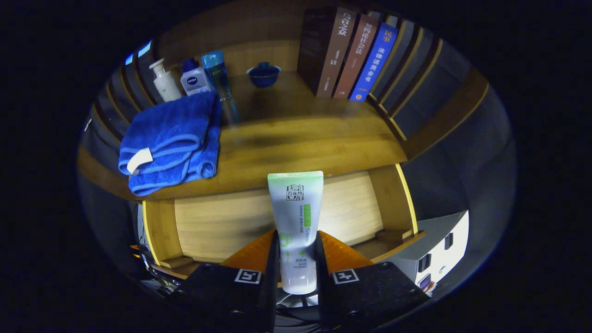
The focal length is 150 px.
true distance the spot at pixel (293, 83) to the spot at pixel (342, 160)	0.249 m.
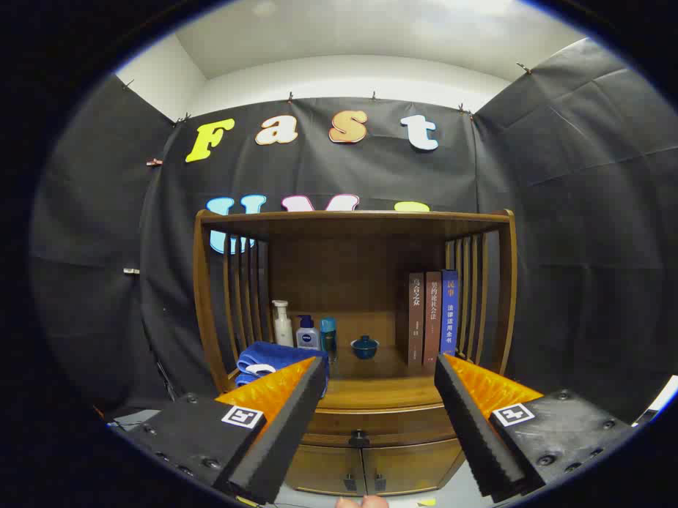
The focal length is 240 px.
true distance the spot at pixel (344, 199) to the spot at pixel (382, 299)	0.560 m.
